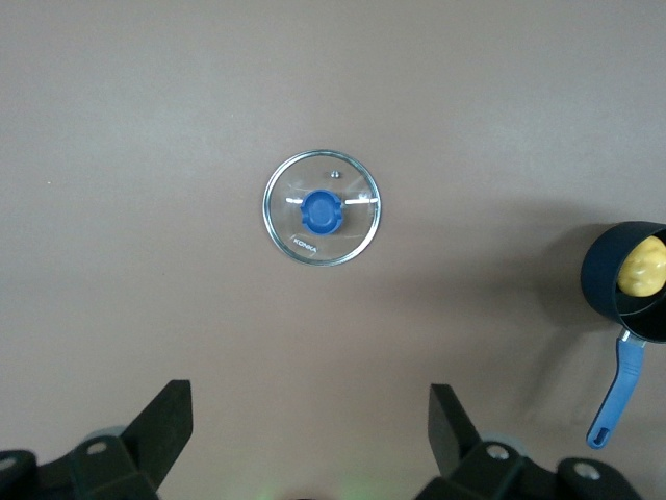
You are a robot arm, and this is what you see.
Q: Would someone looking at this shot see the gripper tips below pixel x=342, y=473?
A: no
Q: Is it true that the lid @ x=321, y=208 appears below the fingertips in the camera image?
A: no
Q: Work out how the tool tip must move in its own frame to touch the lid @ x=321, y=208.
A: left: 11 mm, up: 90 mm and forward: 394 mm
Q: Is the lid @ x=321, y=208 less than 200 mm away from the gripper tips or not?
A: no
